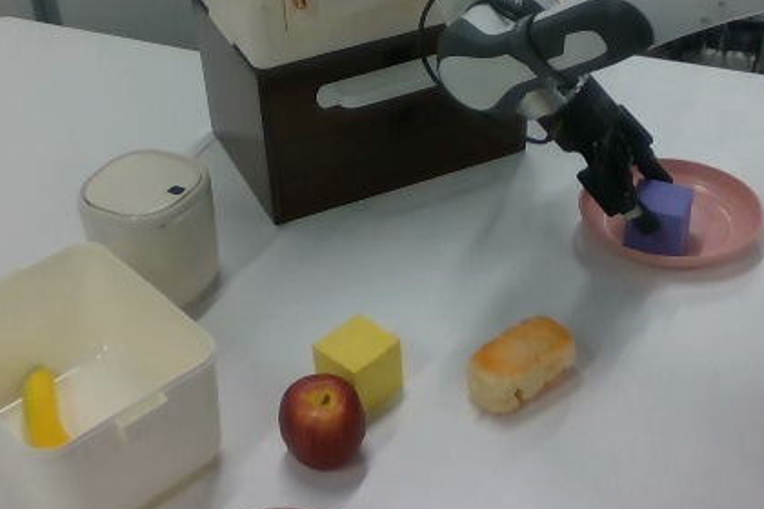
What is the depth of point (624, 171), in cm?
116.5
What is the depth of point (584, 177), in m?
1.150
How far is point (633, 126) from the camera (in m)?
1.238
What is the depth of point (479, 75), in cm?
102.0
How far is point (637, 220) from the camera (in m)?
1.166
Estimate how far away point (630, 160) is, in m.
1.196
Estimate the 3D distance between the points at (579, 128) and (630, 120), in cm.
11.1
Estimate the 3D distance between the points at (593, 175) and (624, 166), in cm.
4.8
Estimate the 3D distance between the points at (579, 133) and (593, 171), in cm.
4.5
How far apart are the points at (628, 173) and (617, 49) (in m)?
0.302
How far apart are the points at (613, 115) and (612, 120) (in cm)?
0.7
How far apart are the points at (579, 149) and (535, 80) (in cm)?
21.4
